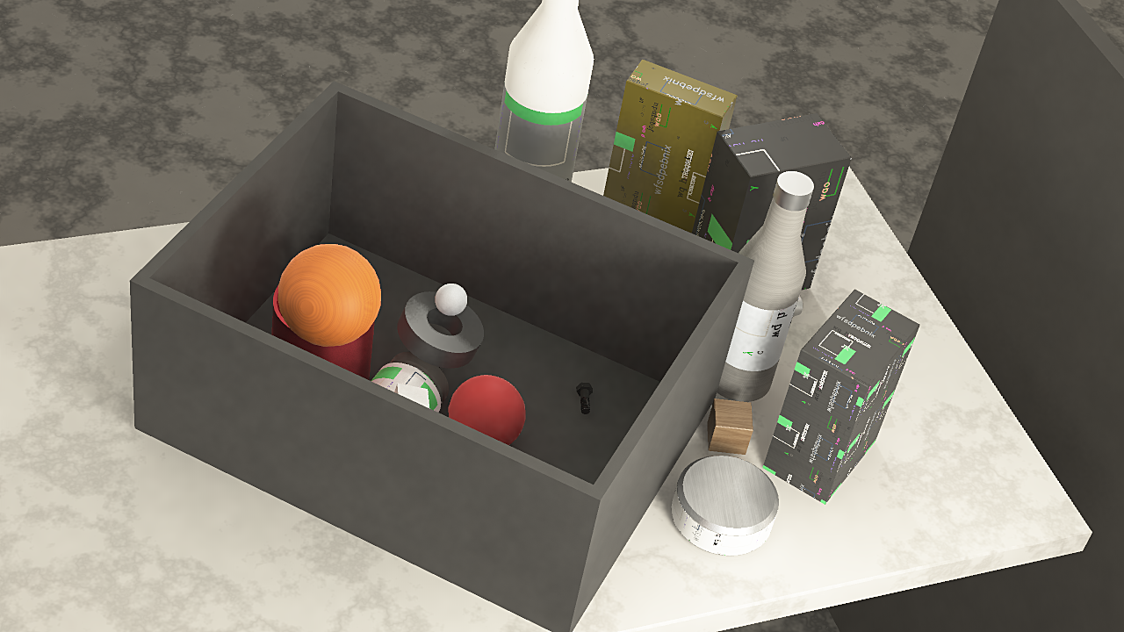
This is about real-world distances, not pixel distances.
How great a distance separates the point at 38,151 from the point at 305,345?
4.979 ft

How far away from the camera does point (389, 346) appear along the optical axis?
1656 mm

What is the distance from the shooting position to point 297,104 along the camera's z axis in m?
3.068

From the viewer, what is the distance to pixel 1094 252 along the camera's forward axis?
1821mm

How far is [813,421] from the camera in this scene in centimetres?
155.1

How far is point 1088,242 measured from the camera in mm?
1828

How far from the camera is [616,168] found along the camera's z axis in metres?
1.754

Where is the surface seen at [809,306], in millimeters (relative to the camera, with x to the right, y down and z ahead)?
(232, -9, 1770)

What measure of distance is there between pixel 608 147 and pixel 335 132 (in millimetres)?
1465

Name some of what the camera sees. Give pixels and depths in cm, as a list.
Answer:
- can (724, 505): 153.7 cm

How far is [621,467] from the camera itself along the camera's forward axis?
4.496 feet

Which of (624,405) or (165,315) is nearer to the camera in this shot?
(165,315)

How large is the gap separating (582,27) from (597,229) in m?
0.192

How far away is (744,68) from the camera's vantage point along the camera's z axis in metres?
3.302

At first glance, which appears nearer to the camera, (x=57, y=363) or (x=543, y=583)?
(x=543, y=583)

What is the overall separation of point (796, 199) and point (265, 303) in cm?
48.2

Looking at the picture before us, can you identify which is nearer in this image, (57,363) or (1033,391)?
(57,363)

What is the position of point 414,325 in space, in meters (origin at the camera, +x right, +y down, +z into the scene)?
(-0.123, 0.008, 1.565)
